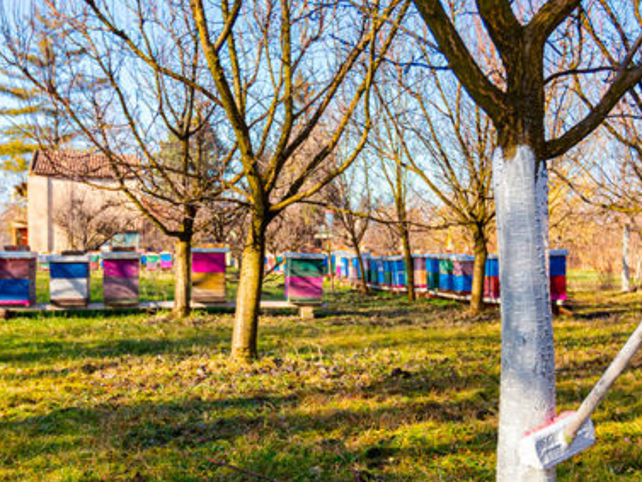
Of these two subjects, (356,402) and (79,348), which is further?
(79,348)

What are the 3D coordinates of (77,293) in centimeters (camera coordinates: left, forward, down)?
(463, 1131, 102)

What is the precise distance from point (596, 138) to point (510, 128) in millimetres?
14246

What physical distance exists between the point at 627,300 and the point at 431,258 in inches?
207

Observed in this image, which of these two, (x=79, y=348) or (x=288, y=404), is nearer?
(x=288, y=404)

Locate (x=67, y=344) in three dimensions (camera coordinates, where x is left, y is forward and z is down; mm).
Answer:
(3454, 8071, 1427)

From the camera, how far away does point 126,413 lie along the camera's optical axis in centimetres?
474

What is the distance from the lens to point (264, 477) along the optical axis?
10.4ft

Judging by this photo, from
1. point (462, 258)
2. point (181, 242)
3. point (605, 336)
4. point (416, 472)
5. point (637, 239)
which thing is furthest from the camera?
point (637, 239)

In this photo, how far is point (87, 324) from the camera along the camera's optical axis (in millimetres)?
10114

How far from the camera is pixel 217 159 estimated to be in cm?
1057

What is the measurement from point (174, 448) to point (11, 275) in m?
8.57

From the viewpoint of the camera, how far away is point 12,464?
3.63m

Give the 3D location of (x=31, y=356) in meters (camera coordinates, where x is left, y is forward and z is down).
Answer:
(3.53, 7.24, 1.42)

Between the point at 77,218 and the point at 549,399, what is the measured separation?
81.2 feet

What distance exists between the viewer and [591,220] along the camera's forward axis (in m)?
21.9

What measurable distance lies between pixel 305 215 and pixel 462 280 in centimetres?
869

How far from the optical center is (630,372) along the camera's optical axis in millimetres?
6014

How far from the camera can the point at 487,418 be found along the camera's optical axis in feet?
14.3

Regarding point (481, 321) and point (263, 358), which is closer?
point (263, 358)

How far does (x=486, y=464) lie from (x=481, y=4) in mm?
2561

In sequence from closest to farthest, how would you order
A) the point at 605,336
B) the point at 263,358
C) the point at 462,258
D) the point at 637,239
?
the point at 263,358 → the point at 605,336 → the point at 462,258 → the point at 637,239

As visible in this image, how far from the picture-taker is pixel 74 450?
3.83 metres
